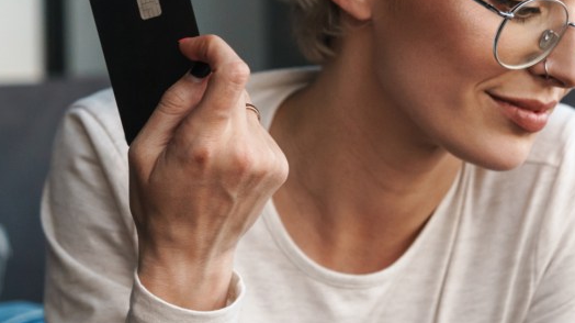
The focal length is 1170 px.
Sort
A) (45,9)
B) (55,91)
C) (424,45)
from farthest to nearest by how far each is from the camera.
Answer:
1. (45,9)
2. (55,91)
3. (424,45)

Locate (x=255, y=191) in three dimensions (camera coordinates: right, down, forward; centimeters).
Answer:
(-2, 2, 79)

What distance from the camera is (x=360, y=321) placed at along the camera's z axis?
1.06 metres

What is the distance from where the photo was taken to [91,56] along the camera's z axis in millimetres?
3107

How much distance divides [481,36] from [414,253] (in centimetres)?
24

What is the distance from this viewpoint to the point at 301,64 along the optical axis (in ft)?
9.21

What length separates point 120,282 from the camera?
984mm

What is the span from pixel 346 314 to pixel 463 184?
0.17 m

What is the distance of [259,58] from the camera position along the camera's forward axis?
3.01m

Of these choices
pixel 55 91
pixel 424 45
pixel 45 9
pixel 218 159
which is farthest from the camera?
pixel 45 9

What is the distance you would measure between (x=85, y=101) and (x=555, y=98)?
42cm

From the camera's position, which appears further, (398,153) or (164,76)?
(398,153)

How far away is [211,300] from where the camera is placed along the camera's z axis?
813 millimetres

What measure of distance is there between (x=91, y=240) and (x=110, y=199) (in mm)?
38

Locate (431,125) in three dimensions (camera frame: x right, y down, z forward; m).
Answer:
(0.12, -0.03, 0.96)

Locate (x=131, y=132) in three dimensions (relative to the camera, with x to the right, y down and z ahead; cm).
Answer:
(-11, -2, 83)

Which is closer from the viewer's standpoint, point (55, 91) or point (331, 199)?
point (331, 199)

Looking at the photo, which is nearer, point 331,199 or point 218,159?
point 218,159

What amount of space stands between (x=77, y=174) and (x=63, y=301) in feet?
0.36

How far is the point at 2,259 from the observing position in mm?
1736

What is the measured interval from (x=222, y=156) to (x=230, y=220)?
0.17 ft

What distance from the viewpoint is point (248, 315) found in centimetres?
104

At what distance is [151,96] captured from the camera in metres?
0.81
